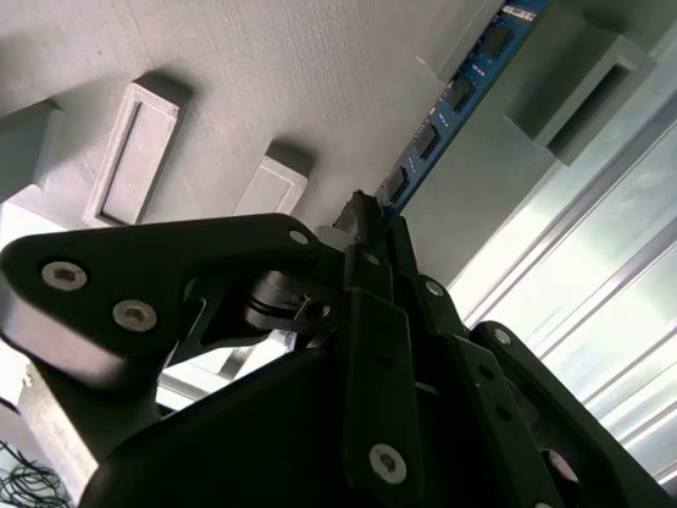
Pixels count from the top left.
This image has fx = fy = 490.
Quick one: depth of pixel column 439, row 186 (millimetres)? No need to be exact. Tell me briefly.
Its depth is about 177 mm.
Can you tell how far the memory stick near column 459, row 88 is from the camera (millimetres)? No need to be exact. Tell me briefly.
140 mm or so.
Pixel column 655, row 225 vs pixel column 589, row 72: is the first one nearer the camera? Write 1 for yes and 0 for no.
0
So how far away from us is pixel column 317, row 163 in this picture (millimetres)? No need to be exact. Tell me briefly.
It's about 173 mm away.
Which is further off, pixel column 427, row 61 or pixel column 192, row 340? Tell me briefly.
Pixel column 427, row 61 lies farther out.
